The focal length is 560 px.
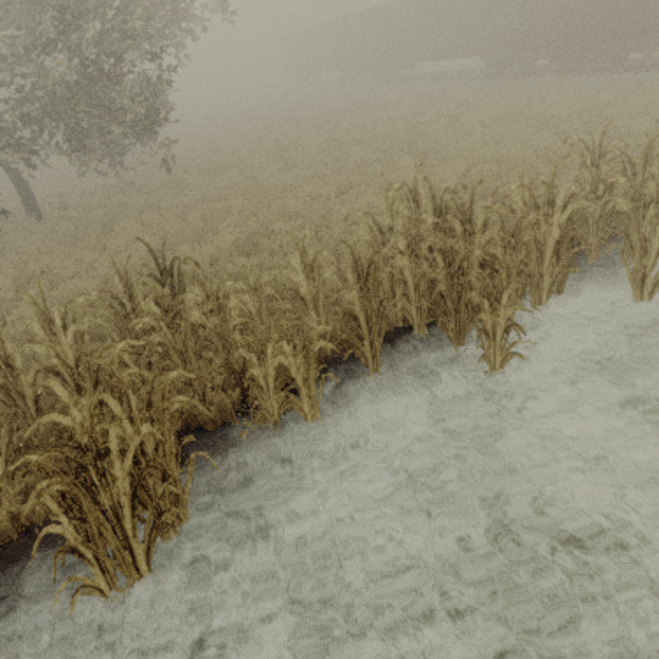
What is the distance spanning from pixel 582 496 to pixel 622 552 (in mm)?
558

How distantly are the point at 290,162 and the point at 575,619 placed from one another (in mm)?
16291

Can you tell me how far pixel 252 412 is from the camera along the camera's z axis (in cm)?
638

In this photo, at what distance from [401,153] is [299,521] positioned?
41.9 feet

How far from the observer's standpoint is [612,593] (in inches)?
170

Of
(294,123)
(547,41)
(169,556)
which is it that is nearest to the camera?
(169,556)

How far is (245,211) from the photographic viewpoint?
13.9 m

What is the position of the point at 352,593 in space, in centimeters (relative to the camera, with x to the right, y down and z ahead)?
(17, 202, 461)

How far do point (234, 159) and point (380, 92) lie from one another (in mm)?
16427

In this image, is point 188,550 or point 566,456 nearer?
point 188,550

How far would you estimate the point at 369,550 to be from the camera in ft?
16.1

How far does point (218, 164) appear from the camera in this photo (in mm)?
20767

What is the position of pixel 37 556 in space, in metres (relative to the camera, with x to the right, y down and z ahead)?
(-2.65, 2.02, 5.27)

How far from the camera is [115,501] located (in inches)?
172

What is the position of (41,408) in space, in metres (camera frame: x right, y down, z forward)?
(-3.29, 0.87, 6.45)

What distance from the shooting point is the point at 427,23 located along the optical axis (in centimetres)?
2917

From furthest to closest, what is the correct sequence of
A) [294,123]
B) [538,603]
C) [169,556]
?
1. [294,123]
2. [169,556]
3. [538,603]

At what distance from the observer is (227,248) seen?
1076 centimetres

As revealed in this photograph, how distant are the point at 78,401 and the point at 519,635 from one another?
4.96m

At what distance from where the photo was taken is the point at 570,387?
623 cm

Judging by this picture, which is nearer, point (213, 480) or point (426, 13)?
point (213, 480)
